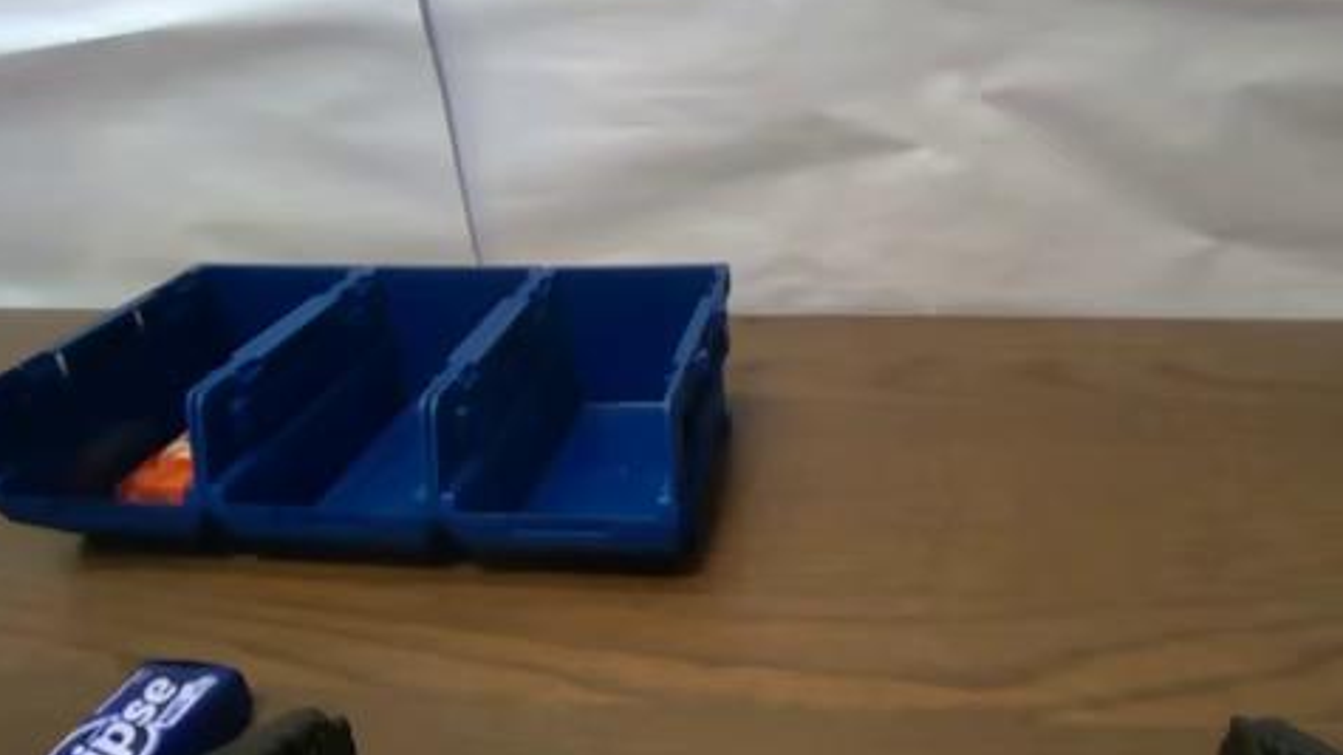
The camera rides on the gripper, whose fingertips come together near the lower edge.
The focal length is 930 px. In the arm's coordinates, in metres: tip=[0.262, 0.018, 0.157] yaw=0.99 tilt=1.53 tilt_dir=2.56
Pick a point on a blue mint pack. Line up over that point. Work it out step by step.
Blue mint pack: pixel (173, 711)
Going straight down, the gripper lands: below the picture
Gap right in the picture ≈ -0.209 m
Gap up in the picture ≈ 0.137 m
Picture right, in the arm's axes = (cos(yaw), sin(yaw)) = (cos(0.99), sin(0.99)) = (0.549, 0.836)
Picture up, in the arm's axes = (-sin(yaw), cos(yaw)) = (-0.836, 0.549)
Move = gap right * picture right + gap up * picture up = -0.209 * (0.549, 0.836) + 0.137 * (-0.836, 0.549) = (-0.229, -0.100) m
Target = tip + move = (0.262, 0.018) + (-0.229, -0.100) = (0.033, -0.082) m
Length of the move = sqrt((-0.229)^2 + (-0.100)^2) = 0.250 m
Lined up before the move (within 0.02 m)? 0.250 >= 0.02, so no
